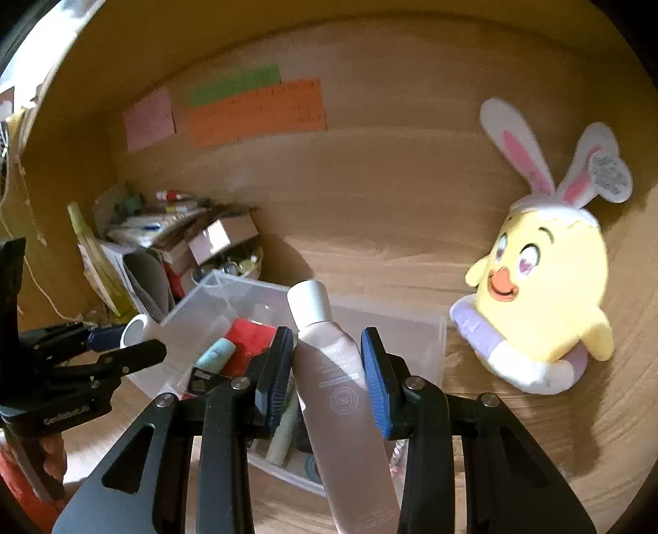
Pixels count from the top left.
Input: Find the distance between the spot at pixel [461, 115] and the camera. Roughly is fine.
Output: Depth: 20 centimeters.
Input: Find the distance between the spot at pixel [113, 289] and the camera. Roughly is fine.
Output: Depth: 30 centimeters.
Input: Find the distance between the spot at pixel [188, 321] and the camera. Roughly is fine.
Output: Depth: 25 centimeters.
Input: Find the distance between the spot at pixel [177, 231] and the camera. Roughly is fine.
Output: Depth: 30 centimeters.
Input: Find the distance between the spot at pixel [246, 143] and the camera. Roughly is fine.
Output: Depth: 29 centimeters.
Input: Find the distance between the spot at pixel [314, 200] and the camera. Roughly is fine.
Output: Depth: 31 centimeters.
